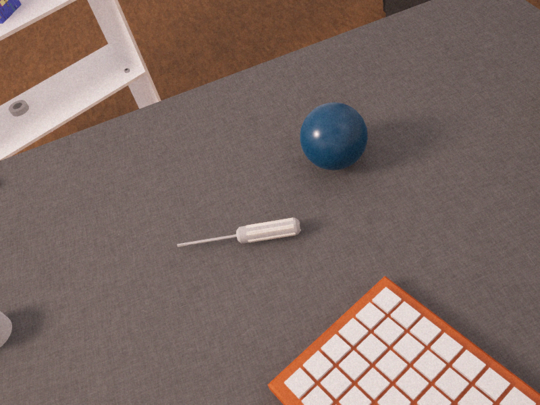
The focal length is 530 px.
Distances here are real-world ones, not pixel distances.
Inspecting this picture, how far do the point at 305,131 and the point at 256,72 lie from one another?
0.651ft

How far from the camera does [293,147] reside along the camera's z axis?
1.885 feet

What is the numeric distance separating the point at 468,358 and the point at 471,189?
0.176 m

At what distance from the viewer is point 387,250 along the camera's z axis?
469 mm

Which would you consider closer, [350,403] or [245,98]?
[350,403]

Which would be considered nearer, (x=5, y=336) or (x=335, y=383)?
(x=335, y=383)

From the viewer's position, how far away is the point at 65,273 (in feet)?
1.708

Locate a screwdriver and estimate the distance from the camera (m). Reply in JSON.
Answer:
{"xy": [258, 232], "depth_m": 0.489}

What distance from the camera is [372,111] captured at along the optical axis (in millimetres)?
589

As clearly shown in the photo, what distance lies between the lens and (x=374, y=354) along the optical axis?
393 mm

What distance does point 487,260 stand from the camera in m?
0.445

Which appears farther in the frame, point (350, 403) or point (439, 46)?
point (439, 46)

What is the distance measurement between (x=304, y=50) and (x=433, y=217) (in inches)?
12.27

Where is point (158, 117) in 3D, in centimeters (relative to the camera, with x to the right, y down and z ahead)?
(-13.7, -10.4, 65.2)

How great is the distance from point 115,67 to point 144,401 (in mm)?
1564

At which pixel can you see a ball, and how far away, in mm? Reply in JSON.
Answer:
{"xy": [333, 136], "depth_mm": 493}

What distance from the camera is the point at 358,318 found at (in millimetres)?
417

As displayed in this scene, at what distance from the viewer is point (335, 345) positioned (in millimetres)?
403

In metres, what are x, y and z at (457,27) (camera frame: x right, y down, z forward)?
(0.232, -0.217, 0.658)
